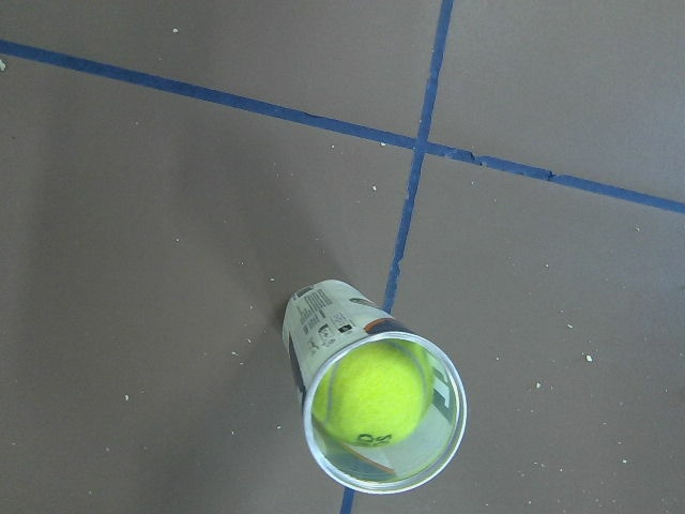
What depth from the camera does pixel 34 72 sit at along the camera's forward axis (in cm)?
36.3

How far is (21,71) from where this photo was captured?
14.23 inches

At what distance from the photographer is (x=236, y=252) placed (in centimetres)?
39.8

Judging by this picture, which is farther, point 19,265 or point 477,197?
point 477,197

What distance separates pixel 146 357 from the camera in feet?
1.283

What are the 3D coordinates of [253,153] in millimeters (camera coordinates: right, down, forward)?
(-71, -84, 397)

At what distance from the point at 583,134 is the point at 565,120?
0.023m

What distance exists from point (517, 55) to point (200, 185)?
0.296 meters

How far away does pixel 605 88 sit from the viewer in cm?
45.6

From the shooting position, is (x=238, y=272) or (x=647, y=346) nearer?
(x=238, y=272)

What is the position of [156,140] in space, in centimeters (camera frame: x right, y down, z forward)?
(-14.3, -9.1, 38.2)

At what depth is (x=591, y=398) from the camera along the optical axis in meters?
0.480

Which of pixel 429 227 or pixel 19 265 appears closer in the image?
pixel 19 265

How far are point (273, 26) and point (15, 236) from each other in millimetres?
253

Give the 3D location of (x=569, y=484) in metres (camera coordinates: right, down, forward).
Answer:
(0.220, 0.218, 0.480)

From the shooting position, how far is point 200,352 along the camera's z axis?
0.398 meters

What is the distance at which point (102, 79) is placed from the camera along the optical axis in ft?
1.225

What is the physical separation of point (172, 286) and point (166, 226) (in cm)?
4.7

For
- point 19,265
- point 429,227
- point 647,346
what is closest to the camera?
point 19,265

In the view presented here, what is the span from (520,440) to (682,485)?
0.630 ft

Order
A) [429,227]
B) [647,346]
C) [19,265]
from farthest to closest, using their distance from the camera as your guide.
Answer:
[647,346], [429,227], [19,265]

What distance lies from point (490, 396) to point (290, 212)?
0.250 metres

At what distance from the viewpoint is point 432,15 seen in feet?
1.370
